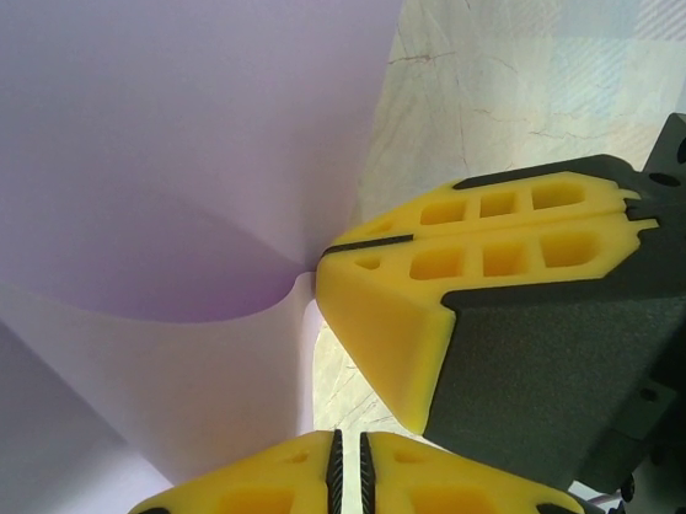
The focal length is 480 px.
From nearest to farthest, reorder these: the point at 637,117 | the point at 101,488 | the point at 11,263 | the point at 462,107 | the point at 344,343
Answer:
1. the point at 11,263
2. the point at 101,488
3. the point at 344,343
4. the point at 462,107
5. the point at 637,117

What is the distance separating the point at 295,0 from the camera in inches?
3.63

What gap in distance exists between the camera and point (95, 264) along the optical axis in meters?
0.076

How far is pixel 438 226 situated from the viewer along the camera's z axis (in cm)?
10.4

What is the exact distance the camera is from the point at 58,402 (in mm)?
78

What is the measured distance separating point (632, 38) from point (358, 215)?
257mm

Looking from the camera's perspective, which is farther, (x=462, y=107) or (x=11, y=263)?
(x=462, y=107)

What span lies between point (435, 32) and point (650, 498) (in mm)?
121

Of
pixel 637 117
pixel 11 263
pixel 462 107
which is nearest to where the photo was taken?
pixel 11 263

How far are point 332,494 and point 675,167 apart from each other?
0.109 metres

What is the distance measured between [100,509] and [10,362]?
0.123 ft

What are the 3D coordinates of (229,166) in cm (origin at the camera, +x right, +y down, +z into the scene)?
(-2.1, -1.7, 9.1)

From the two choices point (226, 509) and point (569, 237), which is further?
point (569, 237)

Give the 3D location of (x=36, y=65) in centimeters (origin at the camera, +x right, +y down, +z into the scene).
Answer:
(-4.0, -2.5, 6.3)

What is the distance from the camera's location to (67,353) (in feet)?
0.251

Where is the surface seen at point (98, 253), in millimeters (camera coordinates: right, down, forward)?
(-39, 0, 76)

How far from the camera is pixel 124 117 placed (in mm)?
74

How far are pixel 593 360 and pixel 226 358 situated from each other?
0.071 meters

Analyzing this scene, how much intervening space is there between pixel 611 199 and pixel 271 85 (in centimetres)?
7.0

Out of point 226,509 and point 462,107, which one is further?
point 462,107

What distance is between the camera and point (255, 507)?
7.0 cm

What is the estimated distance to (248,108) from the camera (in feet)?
0.298

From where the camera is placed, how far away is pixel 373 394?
160mm
